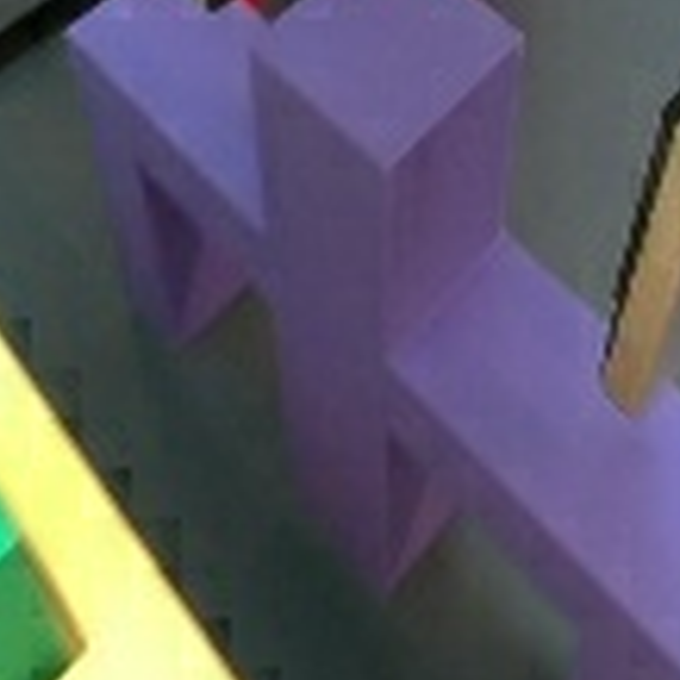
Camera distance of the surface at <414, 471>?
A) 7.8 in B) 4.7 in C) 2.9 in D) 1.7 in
A) 7.8 in
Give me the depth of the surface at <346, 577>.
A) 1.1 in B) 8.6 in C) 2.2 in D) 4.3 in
B) 8.6 in
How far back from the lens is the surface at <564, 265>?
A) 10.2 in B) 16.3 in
A) 10.2 in
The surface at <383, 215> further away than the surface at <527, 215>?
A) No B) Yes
A) No
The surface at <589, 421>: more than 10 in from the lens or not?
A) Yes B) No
B) No
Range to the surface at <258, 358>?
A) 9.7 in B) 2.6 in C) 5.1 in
A) 9.7 in
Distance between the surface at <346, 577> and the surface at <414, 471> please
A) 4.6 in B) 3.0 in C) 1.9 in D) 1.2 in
D) 1.2 in
